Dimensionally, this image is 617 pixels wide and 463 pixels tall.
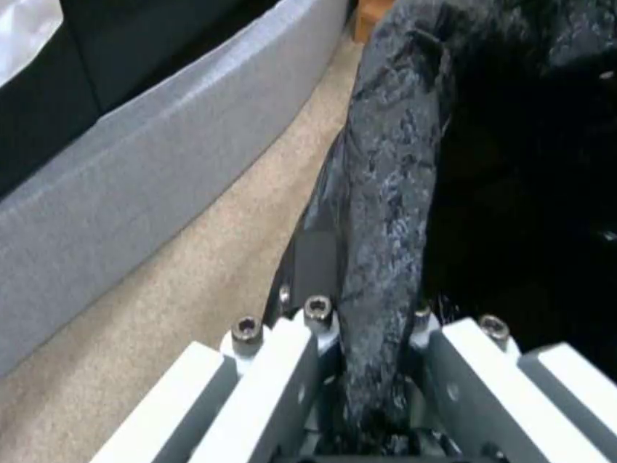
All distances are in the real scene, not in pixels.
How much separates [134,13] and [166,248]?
266mm

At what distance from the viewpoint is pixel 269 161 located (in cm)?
69.3

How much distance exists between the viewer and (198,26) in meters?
0.511

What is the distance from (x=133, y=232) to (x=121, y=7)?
0.228m

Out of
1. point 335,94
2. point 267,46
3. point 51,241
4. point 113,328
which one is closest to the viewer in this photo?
point 51,241

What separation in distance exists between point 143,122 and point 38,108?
4.68 inches

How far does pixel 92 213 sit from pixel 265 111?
0.319 meters

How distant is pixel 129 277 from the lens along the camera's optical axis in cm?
54.2

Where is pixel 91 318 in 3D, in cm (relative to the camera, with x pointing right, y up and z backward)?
(-30.7, -9.3, -50.4)

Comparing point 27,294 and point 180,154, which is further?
point 180,154

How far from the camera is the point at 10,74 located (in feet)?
0.954

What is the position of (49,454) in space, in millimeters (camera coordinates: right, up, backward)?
(-303, -196, -417)

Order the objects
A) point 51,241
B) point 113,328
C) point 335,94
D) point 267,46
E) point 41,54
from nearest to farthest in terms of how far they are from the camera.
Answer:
point 41,54 → point 51,241 → point 113,328 → point 267,46 → point 335,94

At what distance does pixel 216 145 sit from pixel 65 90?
22.8 cm

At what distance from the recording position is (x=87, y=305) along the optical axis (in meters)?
0.507

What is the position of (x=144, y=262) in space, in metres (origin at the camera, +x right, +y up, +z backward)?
(-0.256, -0.036, -0.557)

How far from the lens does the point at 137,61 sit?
45.1 cm

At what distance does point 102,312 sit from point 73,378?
0.246ft

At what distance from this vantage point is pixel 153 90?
48.6 centimetres

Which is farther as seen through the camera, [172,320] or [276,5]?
[276,5]

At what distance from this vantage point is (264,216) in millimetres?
622

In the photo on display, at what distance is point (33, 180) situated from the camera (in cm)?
39.2

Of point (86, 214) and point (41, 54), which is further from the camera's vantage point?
point (86, 214)
